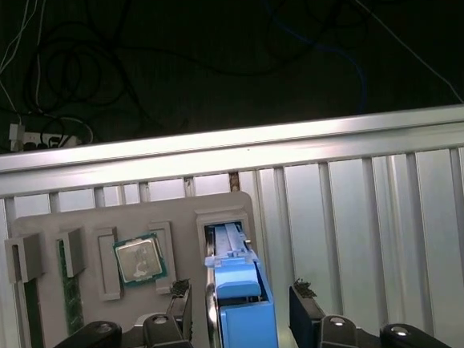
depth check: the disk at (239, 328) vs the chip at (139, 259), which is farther The chip.
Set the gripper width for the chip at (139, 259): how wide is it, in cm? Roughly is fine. 4 cm.
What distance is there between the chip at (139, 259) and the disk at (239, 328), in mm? 154 mm.
